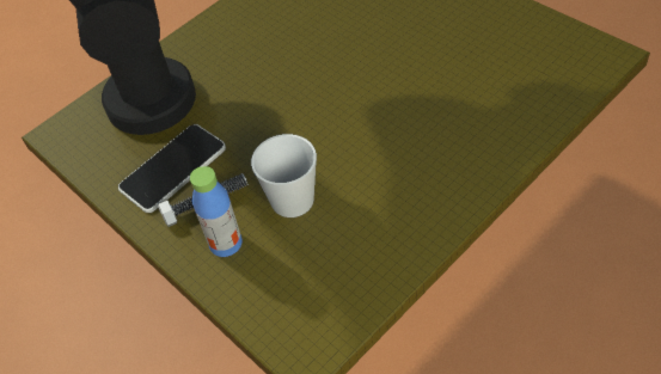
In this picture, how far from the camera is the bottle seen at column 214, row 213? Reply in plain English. The bottle seen at column 214, row 213 sits 93.5 centimetres from the camera.
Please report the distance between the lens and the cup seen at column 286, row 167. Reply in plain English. The cup seen at column 286, row 167 sits 105.0 centimetres from the camera.
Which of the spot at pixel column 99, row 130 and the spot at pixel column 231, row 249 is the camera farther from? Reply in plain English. Between the spot at pixel column 99, row 130 and the spot at pixel column 231, row 249, the greater distance from the camera belongs to the spot at pixel column 99, row 130.
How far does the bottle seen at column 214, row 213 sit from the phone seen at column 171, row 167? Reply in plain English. The straight-line distance between the phone seen at column 171, row 167 and the bottle seen at column 214, row 213 is 19.7 centimetres.
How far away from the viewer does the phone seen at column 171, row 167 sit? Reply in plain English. The range from the camera to the phone seen at column 171, row 167 is 110.1 centimetres.
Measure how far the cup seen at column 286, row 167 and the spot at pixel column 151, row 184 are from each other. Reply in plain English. The distance of the cup seen at column 286, row 167 from the spot at pixel column 151, row 184 is about 19.8 centimetres.
